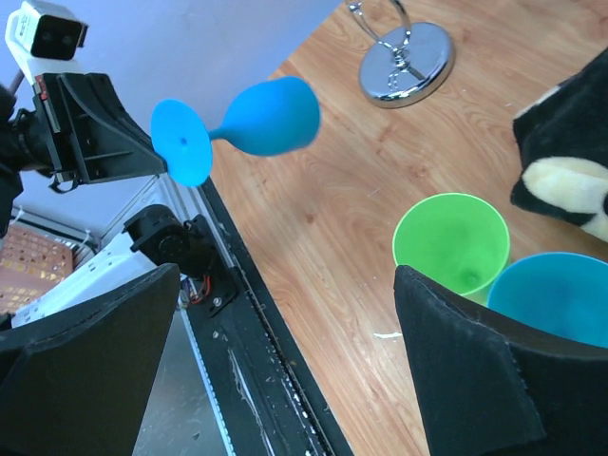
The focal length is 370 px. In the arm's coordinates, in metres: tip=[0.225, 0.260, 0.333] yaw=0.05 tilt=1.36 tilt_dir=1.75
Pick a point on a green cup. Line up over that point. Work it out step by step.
Green cup: pixel (452, 237)
Where the gripper would land: (445, 358)
Gap right in the image ≈ 0.043 m
Gap up in the image ≈ 0.089 m
Image right, in the arm's axes = (cos(yaw), sin(yaw)) = (cos(0.05), sin(0.05)) = (0.999, 0.050)
Image up, in the arm's axes = (-sin(yaw), cos(yaw)) = (-0.050, 0.999)
Move = gap right * image right + gap up * image up = 0.043 * (0.999, 0.050) + 0.089 * (-0.050, 0.999) = (0.039, 0.091) m
Target = tip + move = (0.225, 0.260) + (0.039, 0.091) = (0.264, 0.351) m
Distance to move = sqrt(0.039^2 + 0.091^2) = 0.099 m
Lined up before moving (within 0.02 m)? 0.099 >= 0.02, so no
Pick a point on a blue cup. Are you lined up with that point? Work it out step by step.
Blue cup: pixel (554, 292)
Where the gripper would land: (445, 358)
Gap right in the image ≈ 0.104 m
Gap up in the image ≈ 0.026 m
Image right, in the arm's axes = (cos(yaw), sin(yaw)) = (cos(0.05), sin(0.05)) = (0.999, 0.050)
Image up, in the arm's axes = (-sin(yaw), cos(yaw)) = (-0.050, 0.999)
Move = gap right * image right + gap up * image up = 0.104 * (0.999, 0.050) + 0.026 * (-0.050, 0.999) = (0.103, 0.031) m
Target = tip + move = (0.225, 0.260) + (0.103, 0.031) = (0.328, 0.291) m
Distance to move = sqrt(0.103^2 + 0.031^2) = 0.108 m
Lined up (within 0.02 m)? 0.108 >= 0.02, so no
